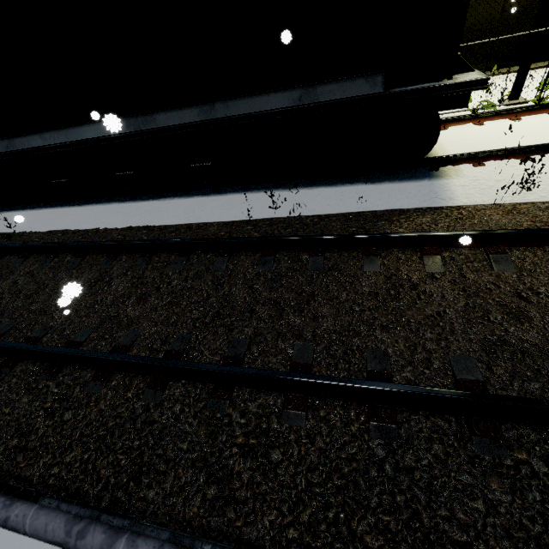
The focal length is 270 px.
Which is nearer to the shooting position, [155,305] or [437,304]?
[437,304]

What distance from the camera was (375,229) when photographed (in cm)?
412

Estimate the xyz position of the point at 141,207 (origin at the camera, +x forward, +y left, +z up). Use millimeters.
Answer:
(6180, 3003, 1516)

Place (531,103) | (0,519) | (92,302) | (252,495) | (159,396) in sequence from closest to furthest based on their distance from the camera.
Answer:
(0,519) < (252,495) < (159,396) < (92,302) < (531,103)

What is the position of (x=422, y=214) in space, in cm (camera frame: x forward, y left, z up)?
(431, -232, 95)

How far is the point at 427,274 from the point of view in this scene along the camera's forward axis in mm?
3305

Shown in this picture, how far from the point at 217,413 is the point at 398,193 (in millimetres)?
4392

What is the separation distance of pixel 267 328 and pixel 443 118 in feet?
21.6

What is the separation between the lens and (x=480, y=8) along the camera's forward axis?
8.41 meters

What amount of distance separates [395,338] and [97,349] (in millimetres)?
3447

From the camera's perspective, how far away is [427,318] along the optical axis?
113 inches

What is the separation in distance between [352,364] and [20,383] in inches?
148

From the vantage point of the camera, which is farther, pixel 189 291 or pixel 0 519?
pixel 189 291

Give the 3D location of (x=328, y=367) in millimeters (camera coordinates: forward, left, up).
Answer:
(2658, -519, -901)

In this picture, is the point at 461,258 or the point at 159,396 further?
the point at 461,258

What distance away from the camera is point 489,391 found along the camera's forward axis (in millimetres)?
2258

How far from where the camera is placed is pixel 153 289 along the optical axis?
4.02 metres

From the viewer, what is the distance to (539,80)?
8258 mm

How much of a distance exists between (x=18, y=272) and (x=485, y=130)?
978 cm

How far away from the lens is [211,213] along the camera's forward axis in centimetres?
550

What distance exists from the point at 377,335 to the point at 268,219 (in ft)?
9.84

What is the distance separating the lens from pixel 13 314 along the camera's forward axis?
418 cm

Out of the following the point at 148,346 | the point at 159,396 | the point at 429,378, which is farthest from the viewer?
the point at 148,346
